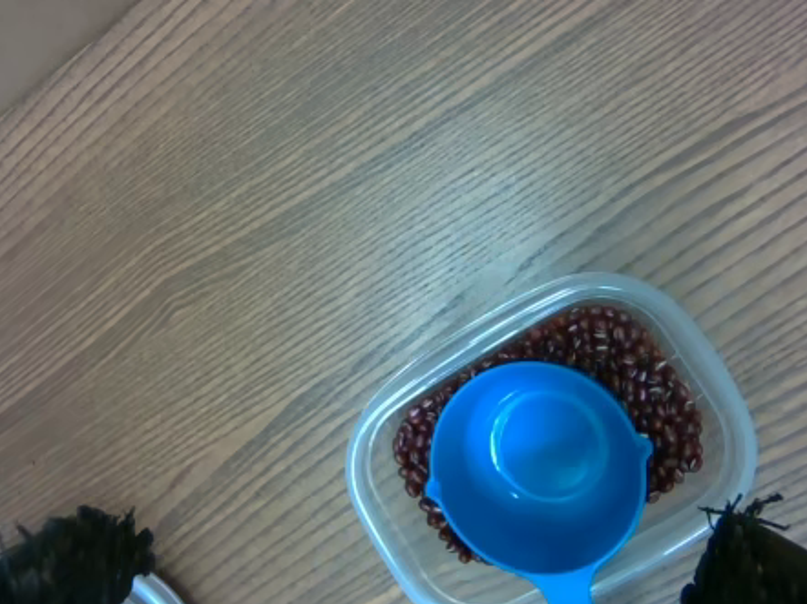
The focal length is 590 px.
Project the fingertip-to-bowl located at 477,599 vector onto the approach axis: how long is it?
roughly 114 mm
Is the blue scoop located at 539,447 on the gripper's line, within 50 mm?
no
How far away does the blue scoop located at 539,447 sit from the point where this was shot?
roughly 272 mm
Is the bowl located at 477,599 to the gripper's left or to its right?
right
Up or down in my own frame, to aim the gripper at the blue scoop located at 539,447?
down
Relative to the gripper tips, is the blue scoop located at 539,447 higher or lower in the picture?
higher
